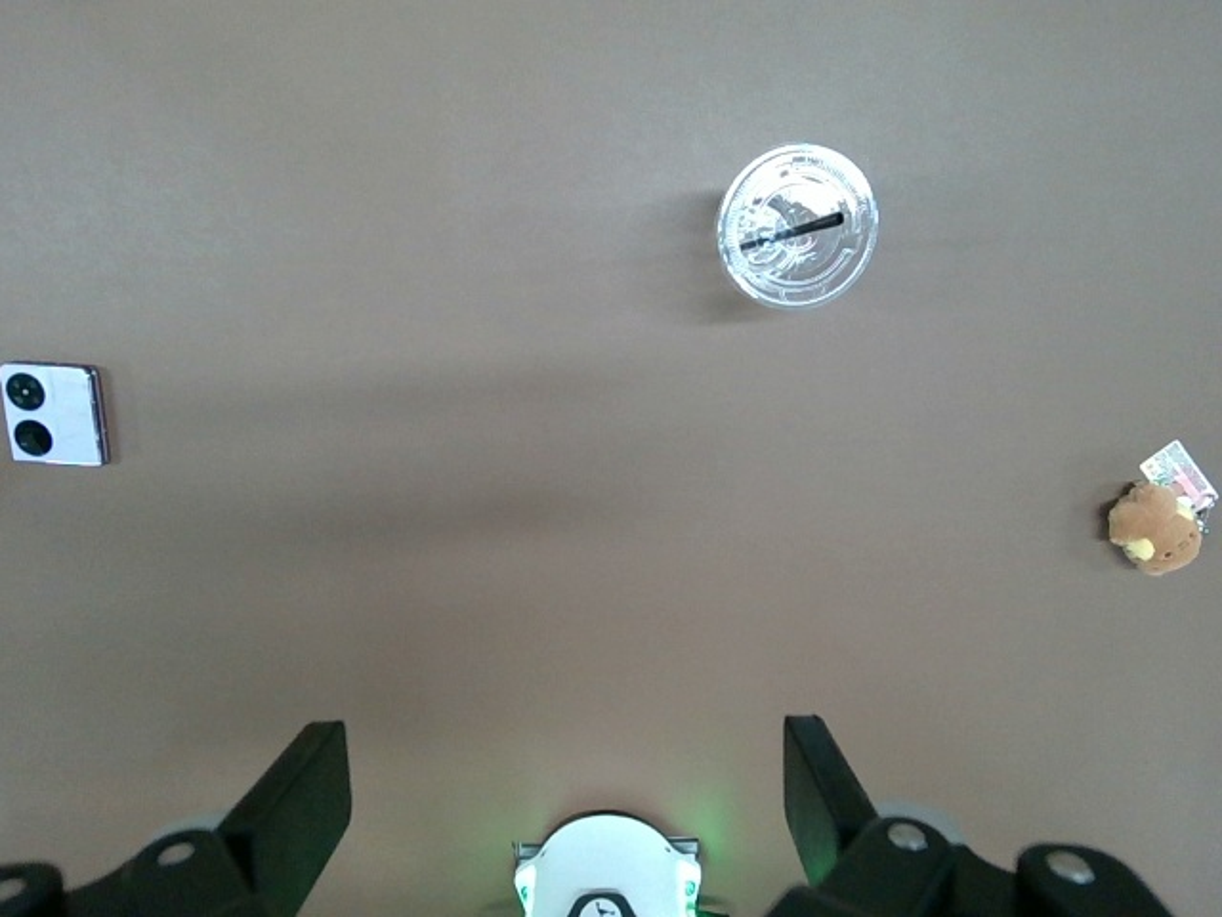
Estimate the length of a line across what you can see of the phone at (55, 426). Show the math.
Actual size ≈ 8.6 cm
Edges: (55, 363), (55, 463)
Size in pixels = 463 − 363 = 100 px
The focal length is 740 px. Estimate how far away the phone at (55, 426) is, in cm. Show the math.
Depth = focal length × actual size / size in pixels = 740 × 8.6 / 100 = 63.6 cm
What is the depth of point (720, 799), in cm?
73.0
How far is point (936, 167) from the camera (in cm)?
56.6
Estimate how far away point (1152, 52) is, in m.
0.541
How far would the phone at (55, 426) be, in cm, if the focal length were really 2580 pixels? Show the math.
Depth = focal length × actual size / size in pixels = 2580 × 8.6 / 100 = 221.9 cm
